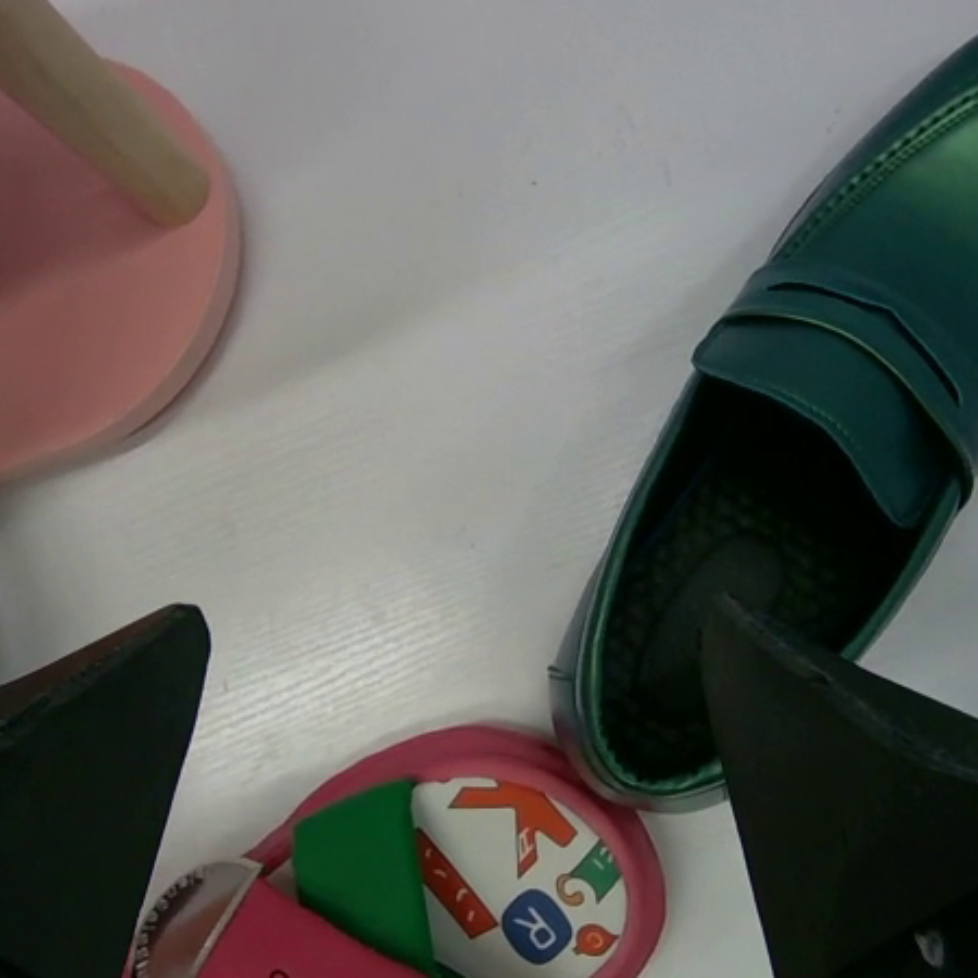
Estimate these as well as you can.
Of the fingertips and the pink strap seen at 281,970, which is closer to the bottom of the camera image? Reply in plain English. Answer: The pink strap seen at 281,970 is closer to the bottom edge than the fingertips.
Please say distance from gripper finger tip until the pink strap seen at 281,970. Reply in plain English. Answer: My estimate: 6.7 in.
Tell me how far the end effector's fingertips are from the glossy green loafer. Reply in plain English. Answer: approx 5.6 in
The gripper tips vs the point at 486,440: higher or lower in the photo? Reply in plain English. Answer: The gripper tips are lower in the photo.
